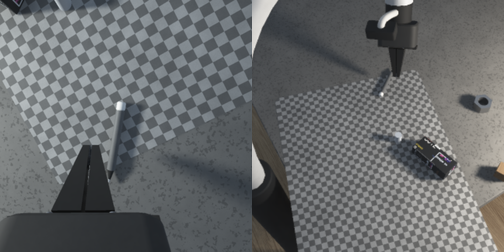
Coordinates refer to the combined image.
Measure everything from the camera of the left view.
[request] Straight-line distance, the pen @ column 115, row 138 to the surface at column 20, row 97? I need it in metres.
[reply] 0.126 metres
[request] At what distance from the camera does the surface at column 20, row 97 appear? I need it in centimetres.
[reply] 18.5 centimetres
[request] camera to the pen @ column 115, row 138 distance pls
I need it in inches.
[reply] 7.2 inches
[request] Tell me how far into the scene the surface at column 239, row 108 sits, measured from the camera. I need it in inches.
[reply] 7.6 inches
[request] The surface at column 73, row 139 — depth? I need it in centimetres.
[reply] 19.1 centimetres
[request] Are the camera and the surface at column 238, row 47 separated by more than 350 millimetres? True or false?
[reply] False
